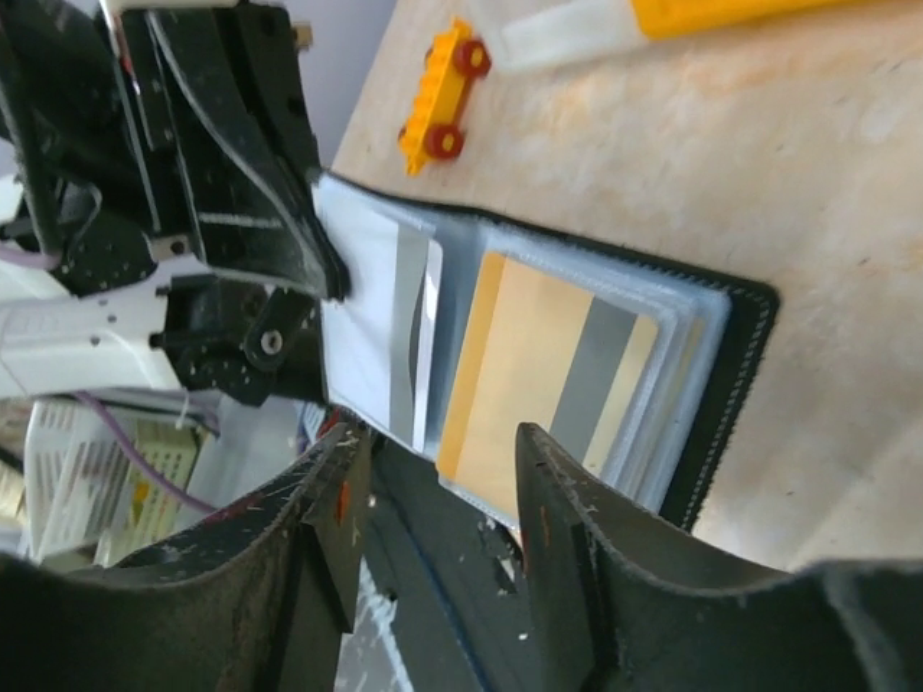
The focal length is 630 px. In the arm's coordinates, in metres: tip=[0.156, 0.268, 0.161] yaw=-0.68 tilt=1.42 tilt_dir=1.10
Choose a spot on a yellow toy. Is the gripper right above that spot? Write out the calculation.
Yellow toy: at (456, 58)
Going straight down, the gripper lands at: (767, 509)
Error right in the image ≈ -0.136 m
Error up in the image ≈ 0.345 m
Image right, in the arm's axes = (cos(yaw), sin(yaw)) = (cos(-0.68), sin(-0.68)) = (0.778, -0.629)
Image up, in the arm's axes = (-sin(yaw), cos(yaw)) = (0.629, 0.778)
Move = error right · image right + error up · image up = -0.136 · (0.778, -0.629) + 0.345 · (0.629, 0.778) = (0.111, 0.354) m
New position = tip + move = (0.156, 0.268) + (0.111, 0.354) = (0.267, 0.622) m
Length of the move = √(0.111² + 0.354²) = 0.371 m
Lined up (within 0.02 m)? 0.371 ≥ 0.02, so no
